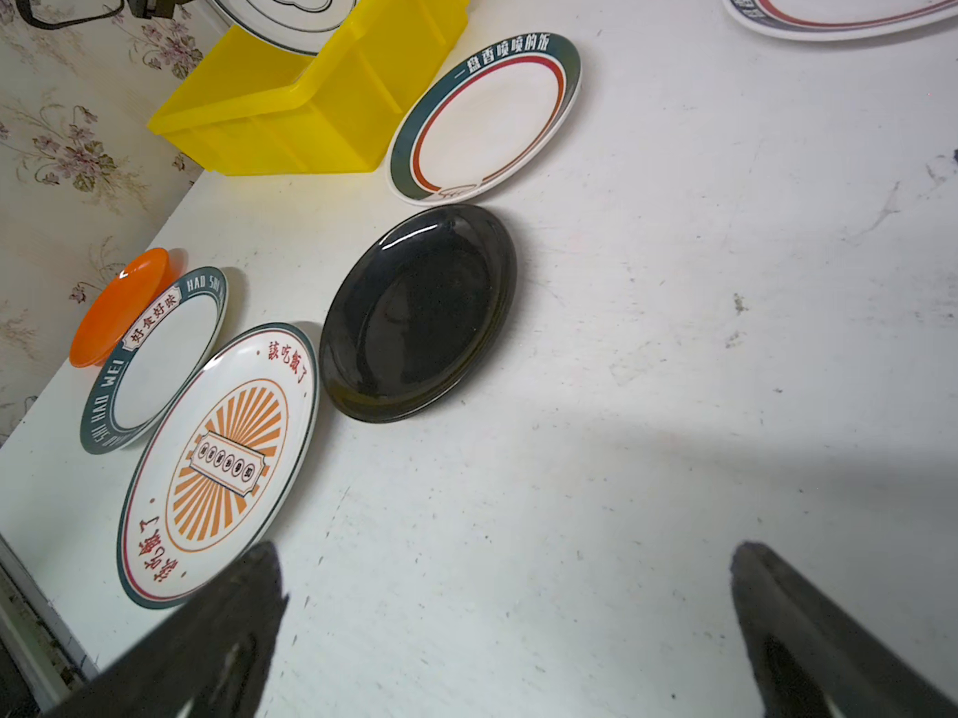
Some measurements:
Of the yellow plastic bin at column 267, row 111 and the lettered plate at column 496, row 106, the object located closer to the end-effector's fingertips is the lettered plate.
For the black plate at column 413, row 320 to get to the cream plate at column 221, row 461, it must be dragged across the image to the left.
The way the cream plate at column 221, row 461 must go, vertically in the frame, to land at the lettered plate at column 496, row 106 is up.
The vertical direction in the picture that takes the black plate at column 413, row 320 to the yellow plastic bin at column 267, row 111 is up.
